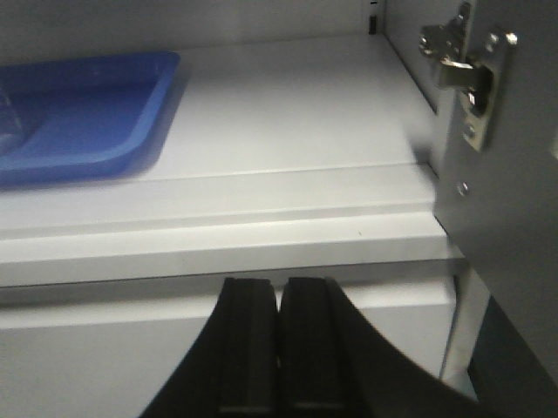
[request] Tell me by how much point x=168, y=155 is farther from the camera than the hinge at x=462, y=73. Give it in millimeters. Leave out the unit.
[reply] 155
[request] Tell me by how much point x=36, y=180 is farther from the camera than point x=337, y=396. Give it in millimeters. Leave out the unit.
[reply] 267
[request] Tell me by how much point x=99, y=294 is farther from the camera than point x=377, y=401. Give it in millimeters. Leave out the unit.
[reply] 239
[request] Tell me by how much point x=381, y=70 is farther from the camera than point x=340, y=284. Give it in millimeters. Leave out the unit.
[reply] 176
[request] Calculate the distance from point x=168, y=155 to the hinge at x=462, y=73. Give it in millimeters. Leave out the unit.
[reply] 238
